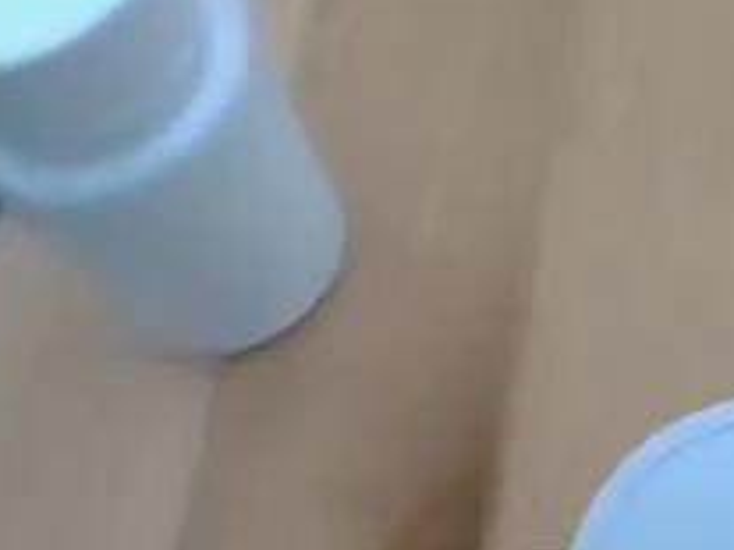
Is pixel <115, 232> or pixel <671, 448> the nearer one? pixel <671, 448>
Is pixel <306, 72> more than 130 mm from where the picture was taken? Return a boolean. true
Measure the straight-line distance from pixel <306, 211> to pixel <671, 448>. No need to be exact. 98 mm
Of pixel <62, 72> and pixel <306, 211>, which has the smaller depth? pixel <62, 72>
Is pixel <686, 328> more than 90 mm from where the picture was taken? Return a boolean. true
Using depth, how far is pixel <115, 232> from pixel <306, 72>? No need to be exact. 66 mm
